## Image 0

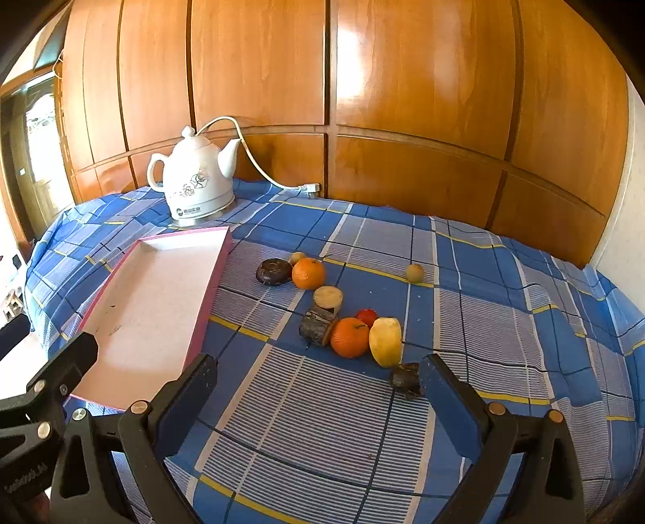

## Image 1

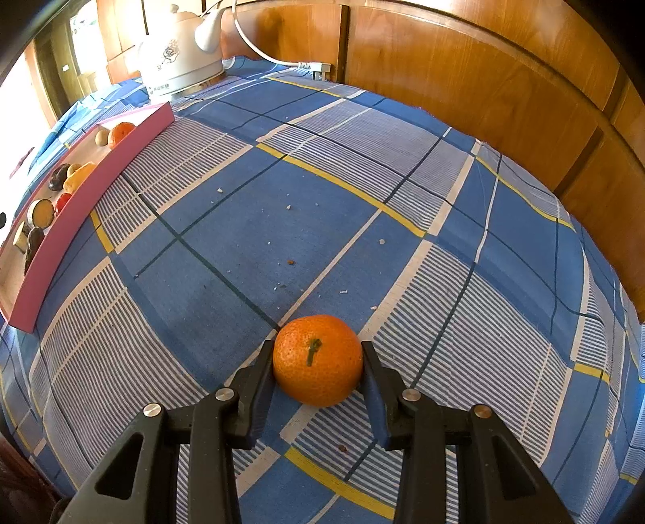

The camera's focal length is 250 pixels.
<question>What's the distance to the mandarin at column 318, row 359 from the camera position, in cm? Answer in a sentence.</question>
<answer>Looking through the camera, the mandarin at column 318, row 359 is about 9.2 cm away.</answer>
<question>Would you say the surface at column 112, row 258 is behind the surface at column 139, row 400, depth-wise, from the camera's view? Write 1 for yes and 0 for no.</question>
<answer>1</answer>
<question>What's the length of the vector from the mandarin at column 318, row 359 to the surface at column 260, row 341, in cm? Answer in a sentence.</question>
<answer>In the real scene, the mandarin at column 318, row 359 and the surface at column 260, row 341 are separated by 4.4 cm, point to point.</answer>
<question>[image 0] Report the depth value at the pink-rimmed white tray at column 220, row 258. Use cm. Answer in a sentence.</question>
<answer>The depth of the pink-rimmed white tray at column 220, row 258 is 31.9 cm.</answer>
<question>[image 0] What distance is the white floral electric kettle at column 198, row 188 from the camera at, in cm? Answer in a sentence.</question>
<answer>The estimated depth of the white floral electric kettle at column 198, row 188 from the camera is 40.8 cm.</answer>
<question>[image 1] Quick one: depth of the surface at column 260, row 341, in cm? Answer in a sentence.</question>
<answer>Looking through the camera, the surface at column 260, row 341 is about 12.4 cm away.</answer>
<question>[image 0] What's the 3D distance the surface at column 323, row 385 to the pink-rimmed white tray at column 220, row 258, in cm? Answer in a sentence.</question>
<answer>The actual distance between the surface at column 323, row 385 and the pink-rimmed white tray at column 220, row 258 is close to 21.5 cm.</answer>
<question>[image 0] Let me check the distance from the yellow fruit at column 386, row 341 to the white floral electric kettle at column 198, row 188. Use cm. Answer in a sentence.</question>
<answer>The yellow fruit at column 386, row 341 and the white floral electric kettle at column 198, row 188 sit about 41.9 cm from each other.</answer>
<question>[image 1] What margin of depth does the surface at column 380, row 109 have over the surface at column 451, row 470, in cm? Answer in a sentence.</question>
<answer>The front-to-back separation from the surface at column 451, row 470 back to the surface at column 380, row 109 is 15.7 cm.</answer>
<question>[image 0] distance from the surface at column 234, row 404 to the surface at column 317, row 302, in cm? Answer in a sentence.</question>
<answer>Measured point to point, the surface at column 234, row 404 and the surface at column 317, row 302 are 13.8 cm apart.</answer>
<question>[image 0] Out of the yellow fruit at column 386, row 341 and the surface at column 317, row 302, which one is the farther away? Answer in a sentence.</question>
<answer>Measured from the camera, the farther of the yellow fruit at column 386, row 341 and the surface at column 317, row 302 is the surface at column 317, row 302.</answer>
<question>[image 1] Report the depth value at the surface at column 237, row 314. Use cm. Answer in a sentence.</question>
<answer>Relative to the camera, the surface at column 237, row 314 sits at a depth of 12.9 cm.</answer>
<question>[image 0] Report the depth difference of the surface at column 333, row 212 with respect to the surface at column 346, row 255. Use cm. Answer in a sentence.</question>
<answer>Compared with the surface at column 346, row 255, the surface at column 333, row 212 is farther from the lens by 10.7 cm.</answer>
